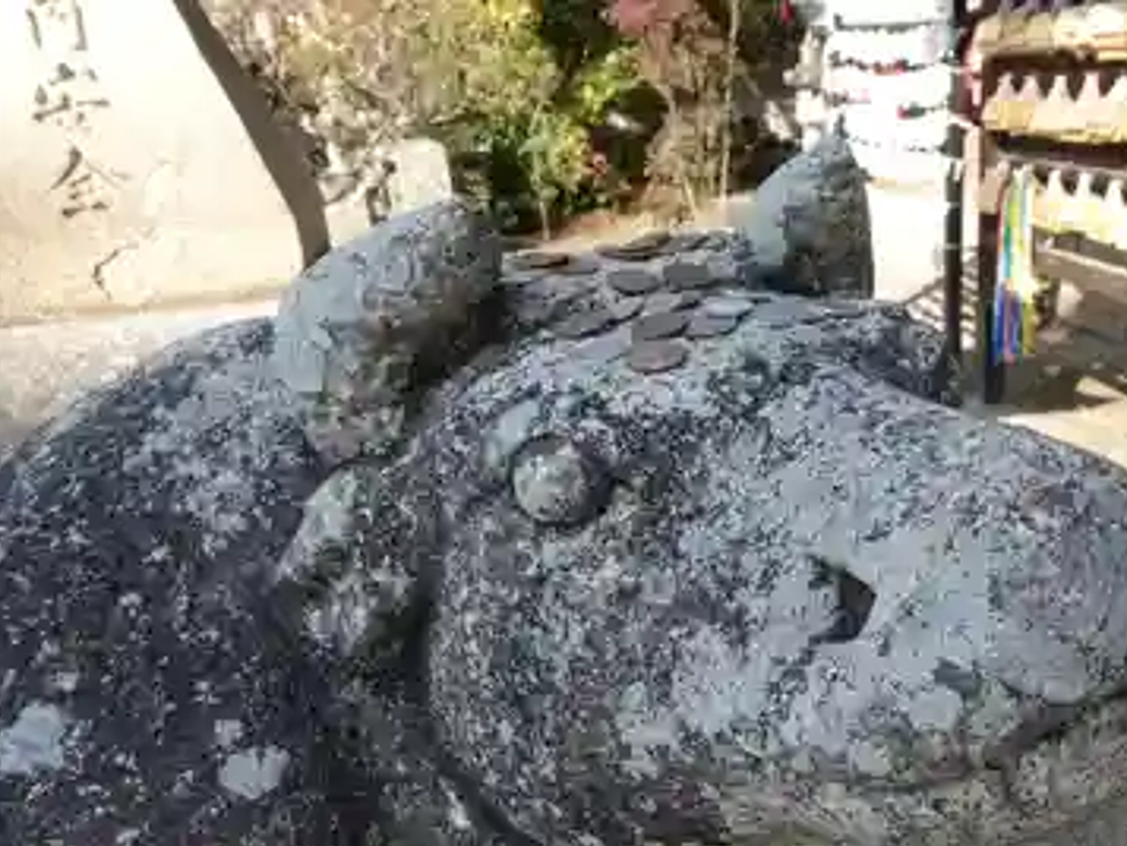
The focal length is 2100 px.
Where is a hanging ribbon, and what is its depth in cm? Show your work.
Pixel: (1014, 273)
Endpoints: (1008, 364), (1018, 172)
Size in pixels = √((1018 - 1008)² + (364 - 172)²) = 192 px
Physical size ≈ 43.2 cm
Depth = focal length · physical size / size in pixels = 2100 · 43.2 / 192 = 472.5 cm
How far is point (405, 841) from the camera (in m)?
1.588
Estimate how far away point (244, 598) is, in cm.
157.8
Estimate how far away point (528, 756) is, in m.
1.521
